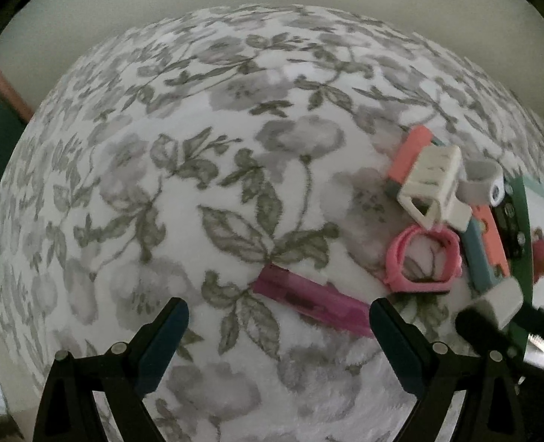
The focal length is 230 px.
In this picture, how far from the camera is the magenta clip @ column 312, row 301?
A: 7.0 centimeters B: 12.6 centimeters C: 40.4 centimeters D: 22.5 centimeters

B

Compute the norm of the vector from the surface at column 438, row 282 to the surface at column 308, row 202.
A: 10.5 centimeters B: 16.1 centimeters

A

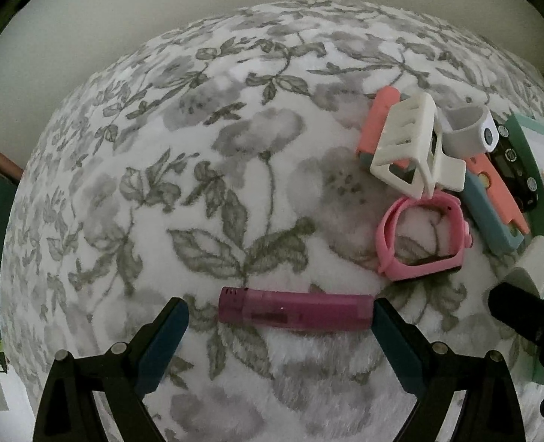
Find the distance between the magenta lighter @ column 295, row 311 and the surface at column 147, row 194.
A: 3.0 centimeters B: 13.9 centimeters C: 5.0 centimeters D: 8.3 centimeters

B

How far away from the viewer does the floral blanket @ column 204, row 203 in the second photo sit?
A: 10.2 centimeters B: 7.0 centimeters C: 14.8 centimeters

C

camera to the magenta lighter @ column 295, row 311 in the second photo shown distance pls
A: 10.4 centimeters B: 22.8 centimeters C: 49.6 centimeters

A

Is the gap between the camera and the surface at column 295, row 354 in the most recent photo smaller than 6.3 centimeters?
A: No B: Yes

A

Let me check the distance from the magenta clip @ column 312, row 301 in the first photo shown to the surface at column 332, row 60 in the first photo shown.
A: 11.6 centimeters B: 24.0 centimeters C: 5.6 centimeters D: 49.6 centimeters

B

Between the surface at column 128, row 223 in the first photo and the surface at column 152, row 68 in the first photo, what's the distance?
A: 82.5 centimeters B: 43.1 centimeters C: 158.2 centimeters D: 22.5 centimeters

D

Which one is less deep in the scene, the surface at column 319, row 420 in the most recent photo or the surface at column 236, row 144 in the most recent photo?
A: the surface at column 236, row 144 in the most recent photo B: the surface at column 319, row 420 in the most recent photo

B

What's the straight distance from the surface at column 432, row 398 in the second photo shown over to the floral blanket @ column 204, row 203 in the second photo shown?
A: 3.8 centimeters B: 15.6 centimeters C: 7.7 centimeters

B

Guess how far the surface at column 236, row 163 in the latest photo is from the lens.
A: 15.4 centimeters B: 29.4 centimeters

A

